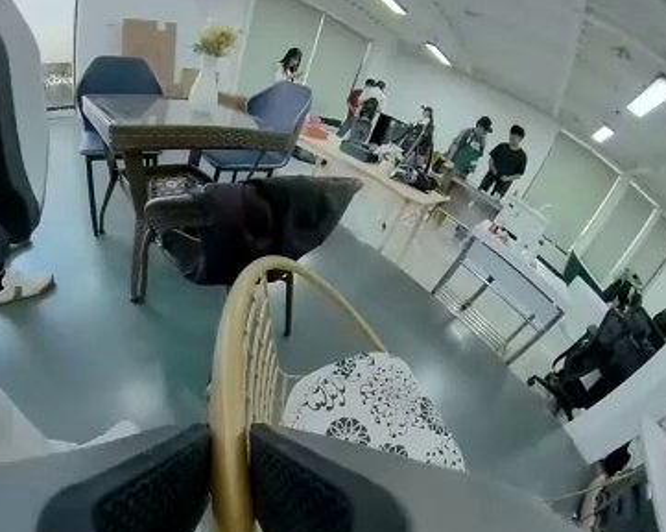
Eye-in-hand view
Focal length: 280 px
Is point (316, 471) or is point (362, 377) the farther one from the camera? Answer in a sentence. Of the two, point (316, 471) and point (362, 377), the farther is point (362, 377).
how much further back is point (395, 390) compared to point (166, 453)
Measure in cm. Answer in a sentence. Point (395, 390) is more remote from the camera than point (166, 453) by 42.0 centimeters.
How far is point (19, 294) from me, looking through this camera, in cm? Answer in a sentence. In this image, the depth of point (19, 294) is roughly 67.4 centimeters.
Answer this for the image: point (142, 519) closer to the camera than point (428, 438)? yes
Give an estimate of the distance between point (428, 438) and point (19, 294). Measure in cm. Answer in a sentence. Taking depth into account, point (428, 438) and point (19, 294) are 149.1 centimeters apart.
